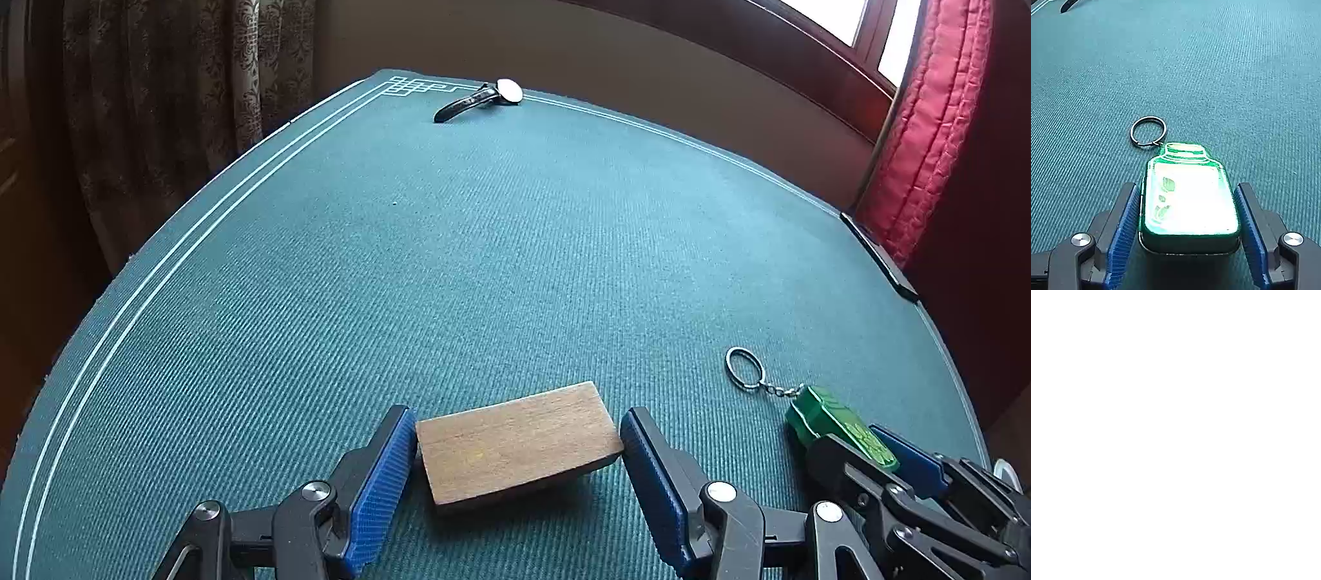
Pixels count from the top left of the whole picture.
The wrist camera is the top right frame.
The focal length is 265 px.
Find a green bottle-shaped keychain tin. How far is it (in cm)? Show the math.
Location: (1188, 201)
Edge pixels: (1141, 198), (1233, 198)
Apparent size = 1233 − 1141 = 92 px
True size ≈ 3.9 cm
Depth = focal length × true size ÷ apparent size = 265 × 3.9 ÷ 92 = 11.2 cm
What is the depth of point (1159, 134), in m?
0.177
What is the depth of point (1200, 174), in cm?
11.5
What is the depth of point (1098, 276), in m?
0.064
